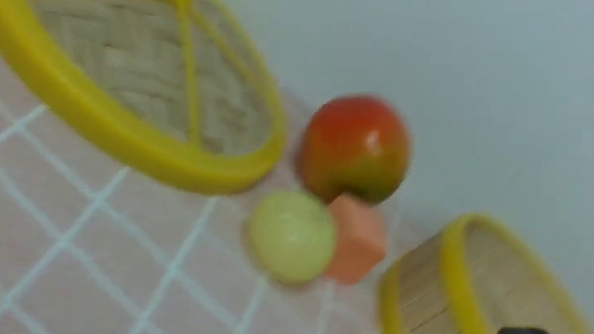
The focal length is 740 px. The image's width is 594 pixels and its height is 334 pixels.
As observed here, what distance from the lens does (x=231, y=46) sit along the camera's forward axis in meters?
0.482

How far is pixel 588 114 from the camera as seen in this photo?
56.0cm

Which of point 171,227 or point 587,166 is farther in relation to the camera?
point 587,166

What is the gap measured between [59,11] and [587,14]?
0.361m

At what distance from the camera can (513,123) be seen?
0.571m

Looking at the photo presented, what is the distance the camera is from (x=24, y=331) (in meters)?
0.264

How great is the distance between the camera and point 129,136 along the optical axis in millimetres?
360

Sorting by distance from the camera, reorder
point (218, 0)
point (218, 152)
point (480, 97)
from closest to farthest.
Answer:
point (218, 152) < point (218, 0) < point (480, 97)

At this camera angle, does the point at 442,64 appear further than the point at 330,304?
Yes

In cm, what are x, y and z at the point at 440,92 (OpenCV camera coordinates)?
(11.1, -5.8, 56.9)

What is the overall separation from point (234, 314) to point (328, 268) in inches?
4.05

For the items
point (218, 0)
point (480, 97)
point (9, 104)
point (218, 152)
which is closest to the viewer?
point (9, 104)

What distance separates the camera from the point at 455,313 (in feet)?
1.427

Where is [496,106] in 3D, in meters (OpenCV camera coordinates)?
(0.154, -0.046, 0.568)

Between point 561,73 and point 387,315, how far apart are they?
23.0 cm

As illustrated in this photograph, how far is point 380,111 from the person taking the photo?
481mm

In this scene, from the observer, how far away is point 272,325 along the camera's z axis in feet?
1.257

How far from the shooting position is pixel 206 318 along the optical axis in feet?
1.135

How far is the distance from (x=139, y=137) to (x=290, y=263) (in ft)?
0.342

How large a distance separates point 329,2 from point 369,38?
40mm

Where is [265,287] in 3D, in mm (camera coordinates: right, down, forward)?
(-17, 65, 398)

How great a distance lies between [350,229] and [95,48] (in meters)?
0.176

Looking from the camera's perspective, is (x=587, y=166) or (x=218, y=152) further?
(x=587, y=166)
